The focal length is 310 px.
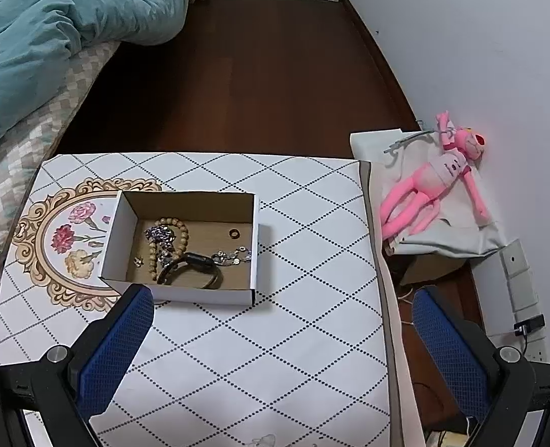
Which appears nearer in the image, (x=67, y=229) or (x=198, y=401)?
(x=198, y=401)

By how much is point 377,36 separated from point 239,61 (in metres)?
0.731

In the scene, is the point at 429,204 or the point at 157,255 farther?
the point at 429,204

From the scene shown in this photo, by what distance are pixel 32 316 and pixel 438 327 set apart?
1.582 ft

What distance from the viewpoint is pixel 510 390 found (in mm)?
51

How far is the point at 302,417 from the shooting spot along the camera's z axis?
31.5 cm

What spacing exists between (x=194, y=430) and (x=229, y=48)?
1.553m

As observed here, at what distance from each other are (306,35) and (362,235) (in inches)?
58.44

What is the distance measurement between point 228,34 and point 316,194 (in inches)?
55.76

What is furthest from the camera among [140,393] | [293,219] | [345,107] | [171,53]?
[171,53]

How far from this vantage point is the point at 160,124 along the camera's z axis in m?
1.103

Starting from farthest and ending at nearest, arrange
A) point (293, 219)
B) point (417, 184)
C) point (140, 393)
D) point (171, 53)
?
point (171, 53), point (417, 184), point (293, 219), point (140, 393)

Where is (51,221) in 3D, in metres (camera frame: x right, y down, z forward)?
(-0.357, 0.005, 0.406)

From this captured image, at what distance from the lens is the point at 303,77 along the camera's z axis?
1286 mm

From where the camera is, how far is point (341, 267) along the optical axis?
40.7cm

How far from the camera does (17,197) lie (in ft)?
1.409

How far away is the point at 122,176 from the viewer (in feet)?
1.491

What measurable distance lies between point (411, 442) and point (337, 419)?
0.113 m

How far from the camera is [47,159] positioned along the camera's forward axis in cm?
51.5

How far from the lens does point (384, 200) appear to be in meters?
0.743

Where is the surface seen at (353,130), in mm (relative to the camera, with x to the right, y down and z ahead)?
(304, -360, 1149)

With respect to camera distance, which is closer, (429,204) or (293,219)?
(293,219)

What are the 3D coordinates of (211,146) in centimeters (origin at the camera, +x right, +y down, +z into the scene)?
(-22.7, -26.8, 106.5)
